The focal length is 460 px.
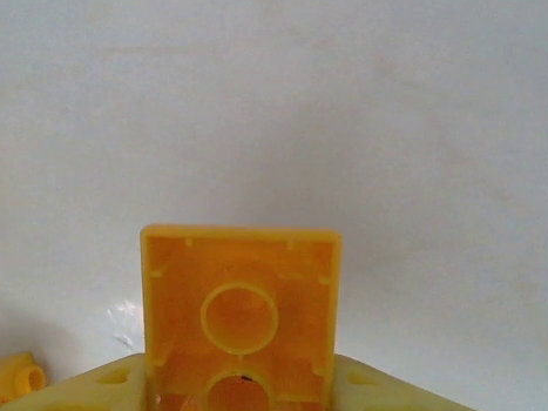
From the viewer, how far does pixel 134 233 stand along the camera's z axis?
0.442 ft

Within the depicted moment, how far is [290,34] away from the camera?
124mm

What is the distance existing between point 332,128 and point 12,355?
0.12 metres

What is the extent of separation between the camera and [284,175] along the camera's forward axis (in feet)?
0.42

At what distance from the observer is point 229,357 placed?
0.255 ft

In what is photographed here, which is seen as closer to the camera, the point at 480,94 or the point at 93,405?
the point at 93,405

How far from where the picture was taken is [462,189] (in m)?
0.13

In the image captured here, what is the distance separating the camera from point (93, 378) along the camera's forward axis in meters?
0.08

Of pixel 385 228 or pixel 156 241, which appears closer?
pixel 156 241

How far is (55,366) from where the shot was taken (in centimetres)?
14.3

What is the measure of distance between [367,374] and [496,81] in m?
0.08

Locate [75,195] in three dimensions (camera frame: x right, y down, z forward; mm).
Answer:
(-60, -3, 134)

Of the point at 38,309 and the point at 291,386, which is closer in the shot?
the point at 291,386

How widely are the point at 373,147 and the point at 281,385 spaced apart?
0.07 meters

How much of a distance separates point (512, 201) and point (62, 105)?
0.419 feet

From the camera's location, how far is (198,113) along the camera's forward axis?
0.422ft

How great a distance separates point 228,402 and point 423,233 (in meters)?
0.07

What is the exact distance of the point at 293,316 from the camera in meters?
0.08

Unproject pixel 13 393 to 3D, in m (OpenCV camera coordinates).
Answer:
(-0.077, 0.056, 0.128)

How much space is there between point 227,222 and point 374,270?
0.04 metres

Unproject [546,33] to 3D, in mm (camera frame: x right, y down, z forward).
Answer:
(67, -42, 121)
